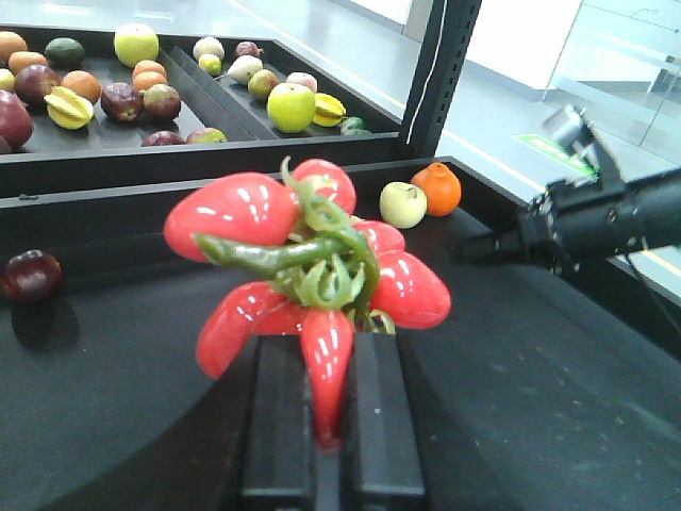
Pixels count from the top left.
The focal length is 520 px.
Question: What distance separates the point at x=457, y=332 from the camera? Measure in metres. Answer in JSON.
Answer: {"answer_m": 0.706}

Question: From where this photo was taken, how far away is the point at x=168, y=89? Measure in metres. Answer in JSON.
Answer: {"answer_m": 1.086}

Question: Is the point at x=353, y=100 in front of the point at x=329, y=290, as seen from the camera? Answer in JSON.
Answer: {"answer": false}

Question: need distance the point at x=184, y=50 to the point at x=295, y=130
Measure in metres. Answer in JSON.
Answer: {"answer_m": 0.521}

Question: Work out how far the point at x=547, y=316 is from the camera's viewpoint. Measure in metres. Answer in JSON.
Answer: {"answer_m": 0.773}

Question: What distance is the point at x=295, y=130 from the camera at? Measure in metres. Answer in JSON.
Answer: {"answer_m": 1.178}

